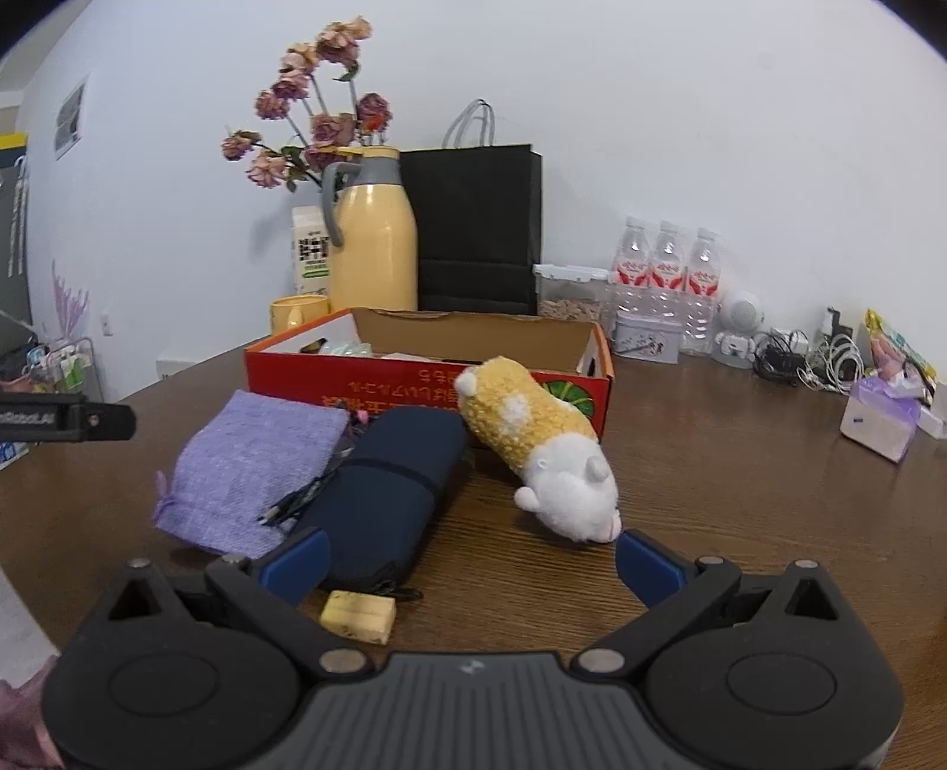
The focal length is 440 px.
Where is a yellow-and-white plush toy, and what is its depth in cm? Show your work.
Pixel: (540, 434)
Endpoints: (513, 470), (589, 424)
Span in pixels = √((589 − 513)² + (470 − 424)²) = 89 px
True span ≈ 5.8 cm
Depth = focal length × true span ÷ span in pixels = 440 × 5.8 ÷ 89 = 28.7 cm
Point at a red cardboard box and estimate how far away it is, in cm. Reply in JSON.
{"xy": [567, 354], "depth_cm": 53.3}
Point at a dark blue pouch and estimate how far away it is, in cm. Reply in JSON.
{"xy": [376, 506], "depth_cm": 22.5}
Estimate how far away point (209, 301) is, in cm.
103.0
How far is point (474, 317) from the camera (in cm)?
53.9
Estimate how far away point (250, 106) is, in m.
0.77
